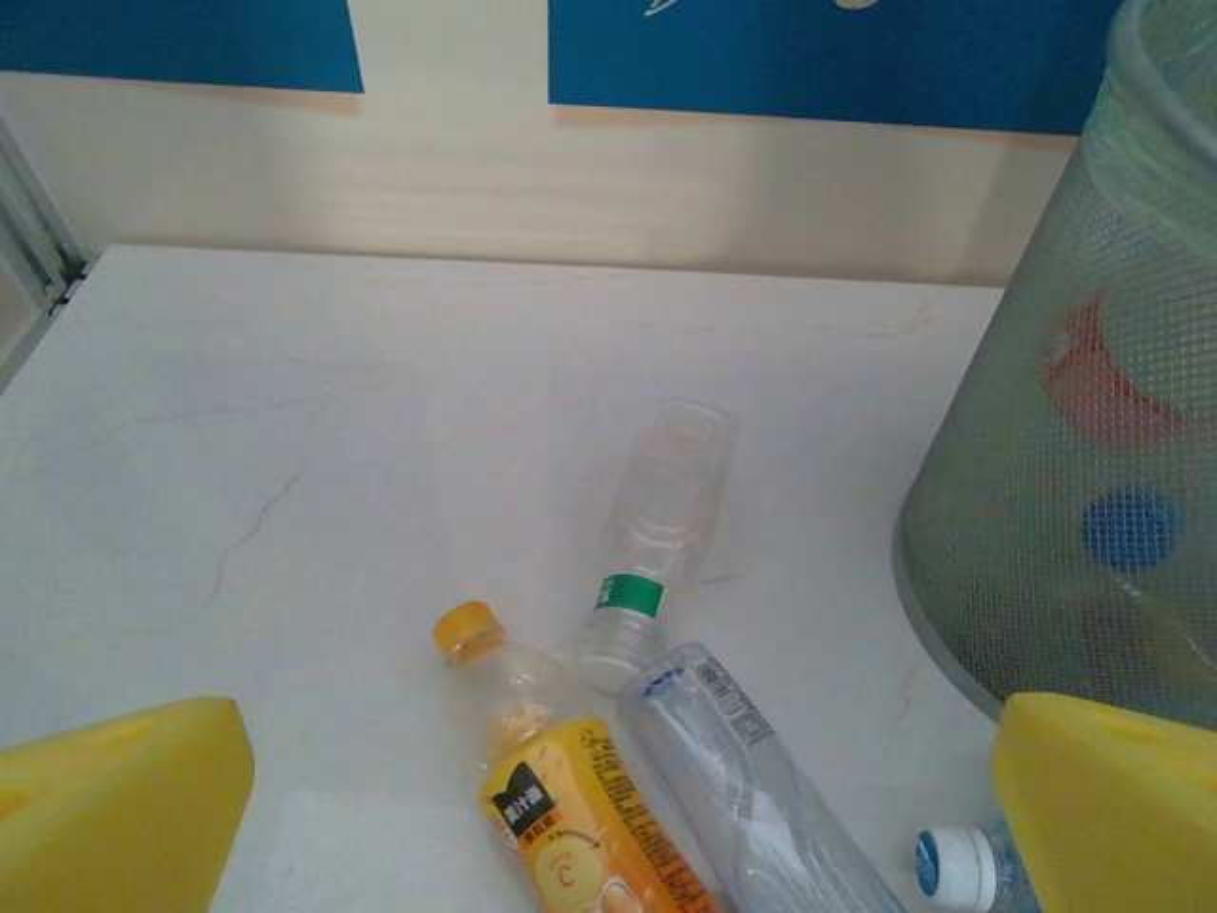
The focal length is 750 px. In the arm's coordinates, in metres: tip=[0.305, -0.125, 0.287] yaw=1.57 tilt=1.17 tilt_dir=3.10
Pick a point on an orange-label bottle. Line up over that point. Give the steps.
Orange-label bottle: at (573, 809)
Spot straight below the gripper: below the picture
Gap right in the picture ≈ 0.000 m
Gap up in the picture ≈ 0.051 m
Picture right, in the arm's axes = (cos(yaw), sin(yaw)) = (cos(1.57), sin(1.57)) = (0.001, 1.000)
Picture up, in the arm's axes = (-sin(yaw), cos(yaw)) = (-1.000, 0.001)
Move = gap right · picture right + gap up · picture up = 0.000 · (0.001, 1.000) + 0.051 · (-1.000, 0.001) = (-0.051, 0.000) m
New position = tip + move = (0.305, -0.125) + (-0.051, 0.000) = (0.254, -0.125) m
Length of the move = √((-0.051)² + 0.000²) = 0.051 m
Lined up to begin with (within 0.02 m)? 0.051 ≥ 0.02, so no
